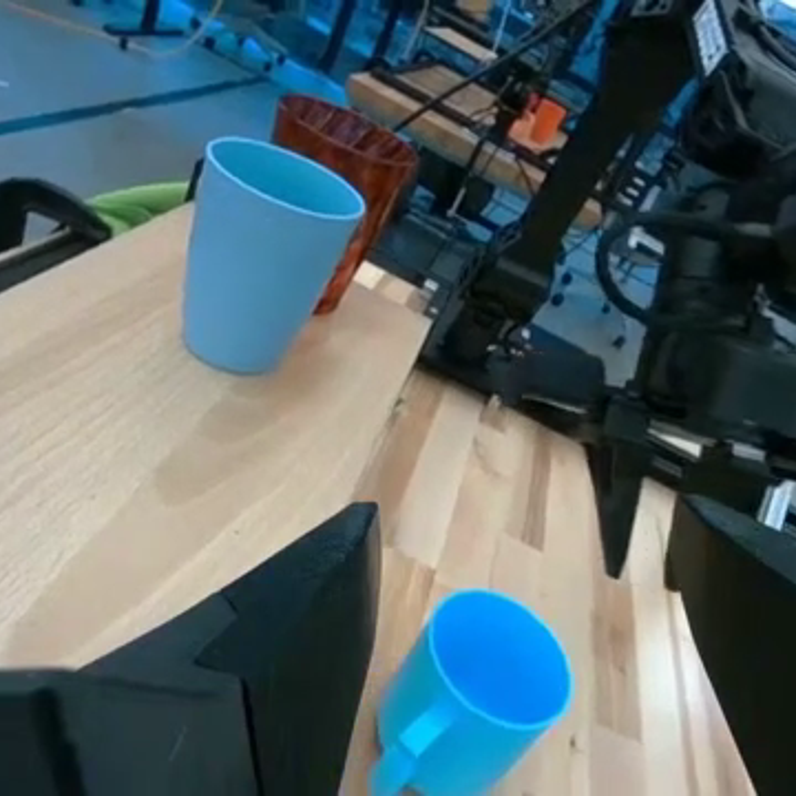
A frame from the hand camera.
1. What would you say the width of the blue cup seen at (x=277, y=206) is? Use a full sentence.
The real-world width of the blue cup seen at (x=277, y=206) is close to 6.7 cm.
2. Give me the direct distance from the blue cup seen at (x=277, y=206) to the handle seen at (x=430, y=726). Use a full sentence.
Between the blue cup seen at (x=277, y=206) and the handle seen at (x=430, y=726), the distance is 25.9 cm.
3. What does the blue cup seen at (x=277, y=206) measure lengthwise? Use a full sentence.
The actual length of the blue cup seen at (x=277, y=206) is close to 11.8 cm.
